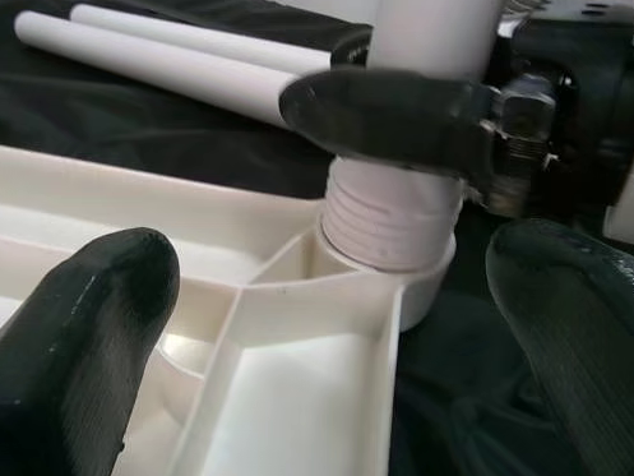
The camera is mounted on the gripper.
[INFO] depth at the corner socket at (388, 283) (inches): 7
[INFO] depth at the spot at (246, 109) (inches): 12
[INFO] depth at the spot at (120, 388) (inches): 3
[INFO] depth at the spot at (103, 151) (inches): 11
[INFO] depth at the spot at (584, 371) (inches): 3
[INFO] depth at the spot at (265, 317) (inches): 7
